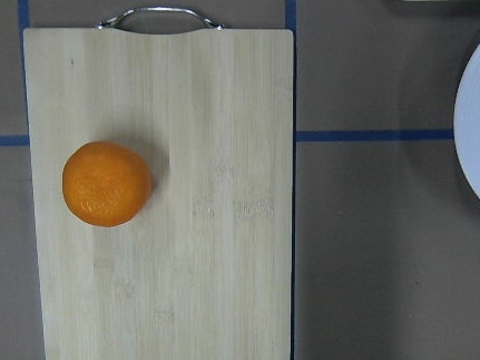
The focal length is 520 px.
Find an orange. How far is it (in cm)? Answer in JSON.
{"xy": [107, 183], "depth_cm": 41.6}
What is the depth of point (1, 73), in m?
0.474
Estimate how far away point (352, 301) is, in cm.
51.8
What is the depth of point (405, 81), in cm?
48.2
